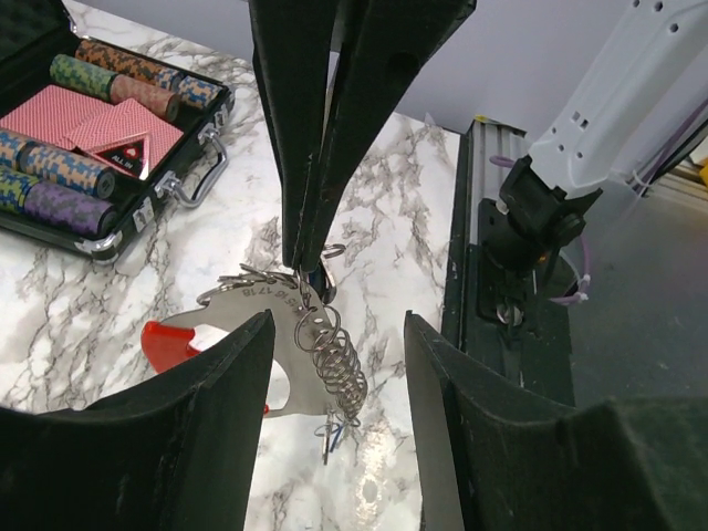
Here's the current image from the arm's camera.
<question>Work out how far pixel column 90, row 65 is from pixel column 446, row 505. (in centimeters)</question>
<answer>60.3 cm.</answer>
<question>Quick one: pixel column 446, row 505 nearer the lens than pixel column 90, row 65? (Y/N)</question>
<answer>Y.</answer>
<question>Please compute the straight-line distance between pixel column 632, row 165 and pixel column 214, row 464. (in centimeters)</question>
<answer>82.2 cm.</answer>
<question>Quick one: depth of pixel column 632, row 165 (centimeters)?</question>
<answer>71.3 cm.</answer>
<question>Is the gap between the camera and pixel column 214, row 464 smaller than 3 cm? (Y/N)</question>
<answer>N.</answer>
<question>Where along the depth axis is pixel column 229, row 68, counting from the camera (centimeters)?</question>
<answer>64.9 cm.</answer>
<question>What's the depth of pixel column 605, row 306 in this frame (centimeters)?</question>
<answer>53.5 cm.</answer>
